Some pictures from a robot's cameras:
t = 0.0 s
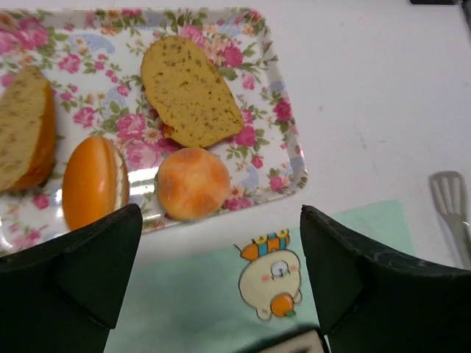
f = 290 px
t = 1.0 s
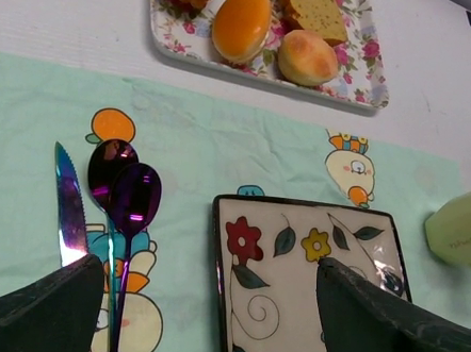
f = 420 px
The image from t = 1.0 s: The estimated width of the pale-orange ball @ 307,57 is 6.1 centimeters.
